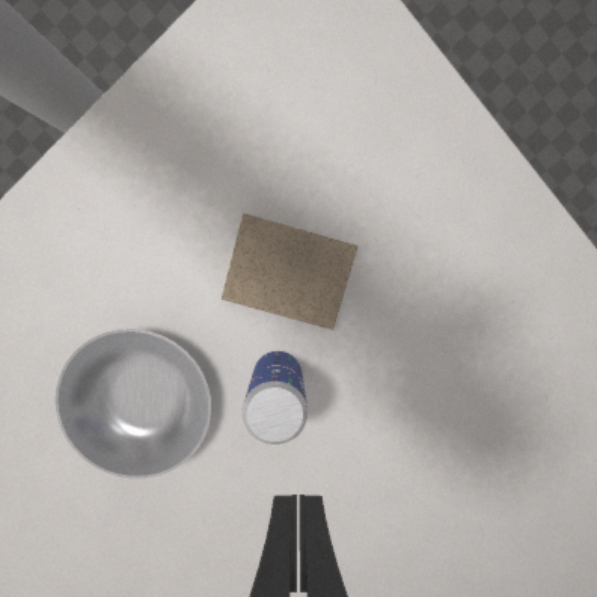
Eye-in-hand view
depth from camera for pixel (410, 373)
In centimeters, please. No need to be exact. Around 49 centimeters
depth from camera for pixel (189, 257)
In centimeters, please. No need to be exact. Around 47 centimeters
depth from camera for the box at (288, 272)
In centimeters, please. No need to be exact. Around 45 centimeters
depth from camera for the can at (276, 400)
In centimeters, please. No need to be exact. Around 35 centimeters
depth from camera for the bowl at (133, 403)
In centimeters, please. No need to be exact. Around 48 centimeters
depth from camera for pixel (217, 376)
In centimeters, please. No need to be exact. Around 48 centimeters
